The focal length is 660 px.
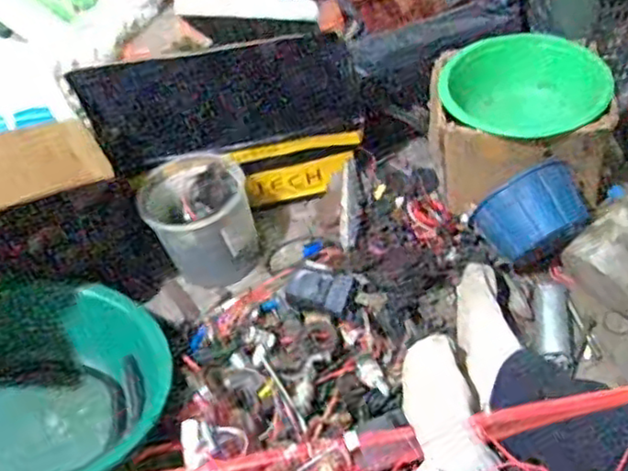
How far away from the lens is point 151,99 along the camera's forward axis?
3.710 feet

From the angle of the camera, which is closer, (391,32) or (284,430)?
(284,430)

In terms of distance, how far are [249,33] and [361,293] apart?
1.527 ft

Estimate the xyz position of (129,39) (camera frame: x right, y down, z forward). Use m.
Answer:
(-0.306, -0.332, 1.190)

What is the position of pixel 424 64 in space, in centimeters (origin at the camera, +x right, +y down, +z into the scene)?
(20.7, -31.4, 121.0)

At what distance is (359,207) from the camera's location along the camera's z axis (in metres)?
1.16

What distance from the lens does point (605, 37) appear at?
3.729 ft

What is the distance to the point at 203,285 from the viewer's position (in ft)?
3.74

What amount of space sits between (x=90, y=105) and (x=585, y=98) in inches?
30.78

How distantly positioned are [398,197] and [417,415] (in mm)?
453

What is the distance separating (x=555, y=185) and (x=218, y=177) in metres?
0.54

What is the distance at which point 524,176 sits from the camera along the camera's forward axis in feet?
3.16

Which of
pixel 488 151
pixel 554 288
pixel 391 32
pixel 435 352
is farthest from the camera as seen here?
pixel 391 32

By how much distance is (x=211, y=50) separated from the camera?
1127 millimetres

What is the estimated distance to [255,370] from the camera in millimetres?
973

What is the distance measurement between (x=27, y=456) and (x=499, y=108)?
0.88m

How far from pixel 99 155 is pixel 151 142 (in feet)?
0.66

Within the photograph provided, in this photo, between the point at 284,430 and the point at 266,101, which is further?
the point at 266,101

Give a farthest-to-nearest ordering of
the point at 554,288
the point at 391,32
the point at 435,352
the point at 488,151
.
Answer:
the point at 391,32 > the point at 488,151 > the point at 554,288 > the point at 435,352

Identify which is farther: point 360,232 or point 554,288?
point 360,232

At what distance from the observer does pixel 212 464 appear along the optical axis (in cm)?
83.1

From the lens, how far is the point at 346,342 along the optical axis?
98.8 centimetres

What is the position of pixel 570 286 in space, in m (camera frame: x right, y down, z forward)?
(0.401, 0.080, 0.985)
